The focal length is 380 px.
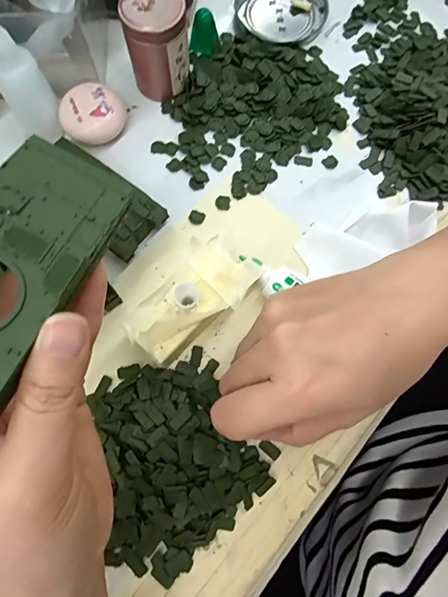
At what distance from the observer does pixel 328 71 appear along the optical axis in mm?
319

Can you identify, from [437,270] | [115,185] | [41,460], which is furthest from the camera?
[437,270]

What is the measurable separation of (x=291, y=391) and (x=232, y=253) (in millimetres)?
133

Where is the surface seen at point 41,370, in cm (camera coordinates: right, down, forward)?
(-5.9, 2.3, 12.5)

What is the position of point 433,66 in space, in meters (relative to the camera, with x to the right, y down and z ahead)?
(0.173, -0.192, 0.312)

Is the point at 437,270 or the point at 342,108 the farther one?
the point at 342,108

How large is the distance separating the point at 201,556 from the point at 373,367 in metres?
0.163

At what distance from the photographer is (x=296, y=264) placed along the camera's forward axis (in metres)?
0.273

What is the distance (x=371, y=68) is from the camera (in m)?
0.318

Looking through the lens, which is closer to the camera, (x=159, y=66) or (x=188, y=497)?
(x=188, y=497)

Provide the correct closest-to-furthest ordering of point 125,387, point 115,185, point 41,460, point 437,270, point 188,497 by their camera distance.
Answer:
point 41,460 < point 115,185 < point 437,270 < point 188,497 < point 125,387

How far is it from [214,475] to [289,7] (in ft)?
1.258

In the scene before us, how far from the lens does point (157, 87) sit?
0.983 ft

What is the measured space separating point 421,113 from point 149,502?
1.084 feet

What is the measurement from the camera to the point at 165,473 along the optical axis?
0.736 ft

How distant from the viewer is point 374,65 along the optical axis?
31.9cm

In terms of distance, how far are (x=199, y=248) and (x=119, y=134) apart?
0.128 metres

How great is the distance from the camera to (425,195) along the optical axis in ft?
0.952

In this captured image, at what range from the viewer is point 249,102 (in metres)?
0.302

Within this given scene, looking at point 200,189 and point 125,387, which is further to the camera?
point 200,189

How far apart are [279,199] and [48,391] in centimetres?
22.1

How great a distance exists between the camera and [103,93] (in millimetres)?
283

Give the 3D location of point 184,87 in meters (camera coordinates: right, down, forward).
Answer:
(-0.032, -0.169, 0.301)
